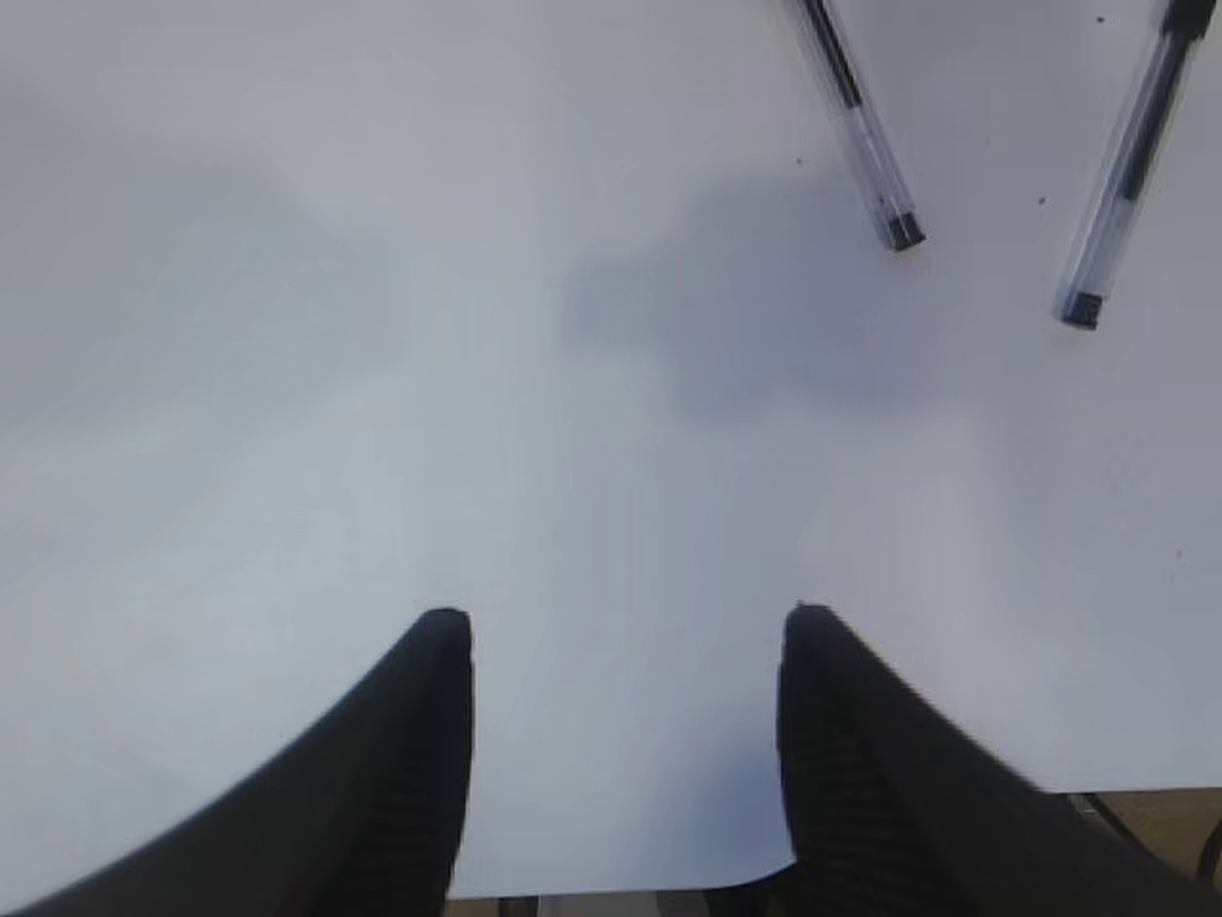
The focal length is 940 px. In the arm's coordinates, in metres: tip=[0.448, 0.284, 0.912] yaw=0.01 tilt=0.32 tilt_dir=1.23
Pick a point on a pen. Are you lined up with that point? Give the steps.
Pen: at (1110, 239)
Where the gripper would land: (564, 511)
Error right in the image ≈ 0.152 m
Error up in the image ≈ 0.076 m
Image right, in the arm's axes = (cos(yaw), sin(yaw)) = (cos(0.01), sin(0.01)) = (1.000, 0.010)
Image up, in the arm's axes = (-sin(yaw), cos(yaw)) = (-0.010, 1.000)
Move = error right × image right + error up × image up = 0.152 × (1.000, 0.010) + 0.076 × (-0.010, 1.000) = (0.151, 0.078) m
New position = tip + move = (0.448, 0.284) + (0.151, 0.078) = (0.599, 0.362) m
Distance to move = √(0.151² + 0.078²) = 0.170 m
Lined up (within 0.02 m)? 0.170 ≥ 0.02, so no
